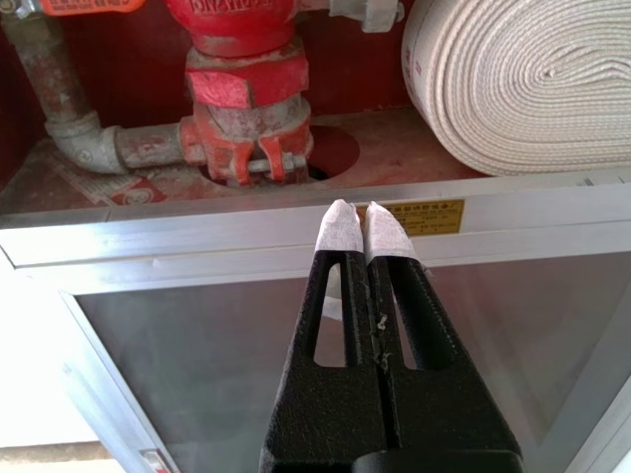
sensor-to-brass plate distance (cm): 36
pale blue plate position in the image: No pale blue plate in view.
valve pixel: (243, 46)
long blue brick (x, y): Not found.
